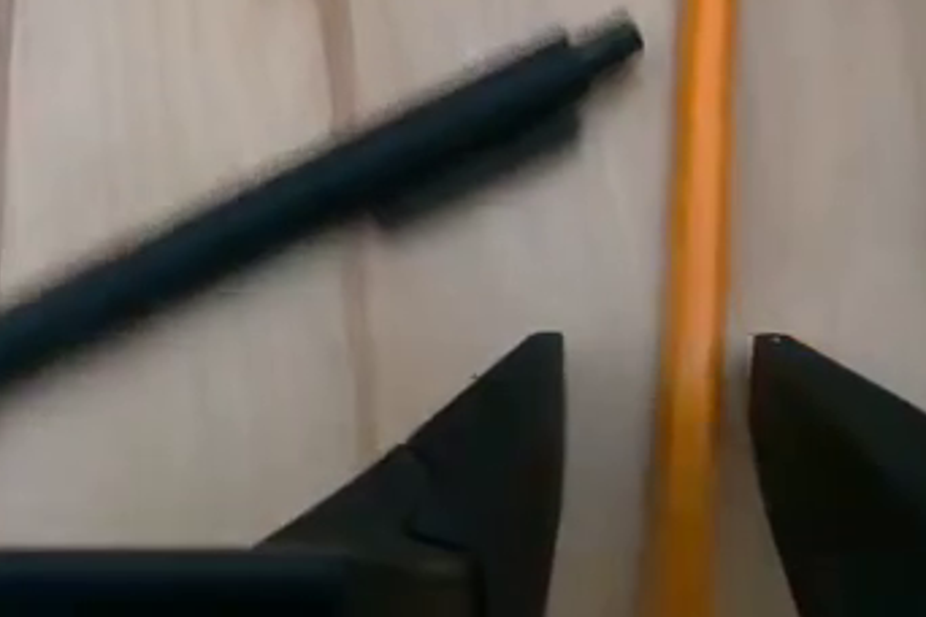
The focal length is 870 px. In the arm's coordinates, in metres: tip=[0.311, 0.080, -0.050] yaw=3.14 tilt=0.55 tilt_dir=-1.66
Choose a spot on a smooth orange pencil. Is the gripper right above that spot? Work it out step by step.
Smooth orange pencil: pixel (697, 193)
Where the gripper would land: (649, 366)
Gap right in the picture ≈ 0.006 m
Gap up in the picture ≈ 0.021 m
Picture right, in the arm's axes = (cos(yaw), sin(yaw)) = (cos(3.14), sin(3.14)) = (-1.000, 0.002)
Picture up, in the arm's axes = (-sin(yaw), cos(yaw)) = (-0.002, -1.000)
Move = gap right × picture right + gap up × picture up = 0.006 × (-1.000, 0.002) + 0.021 × (-0.002, -1.000) = (-0.006, -0.021) m
Goal = tip + move = (0.311, 0.080) + (-0.006, -0.021) = (0.305, 0.059) m
Length of the move = √((-0.006)² + (-0.021)²) = 0.022 m
Lined up (within 0.02 m)? 0.022 ≥ 0.02, so no
